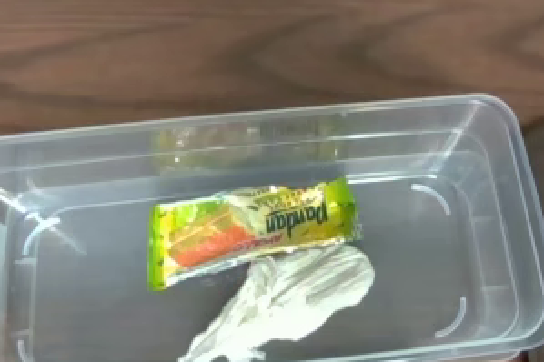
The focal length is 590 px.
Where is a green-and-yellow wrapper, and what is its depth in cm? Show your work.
Pixel: (215, 231)
Endpoints: (150, 249), (354, 197)
Span in pixels = sqrt((354 - 150)**2 + (249 - 197)**2) = 211 px
True span ~ 13.3 cm
Depth = focal length * true span / span in pixels = 590 * 13.3 / 211 = 37.2 cm
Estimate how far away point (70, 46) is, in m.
0.45
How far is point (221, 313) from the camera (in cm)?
35.6
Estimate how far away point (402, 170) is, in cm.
40.2
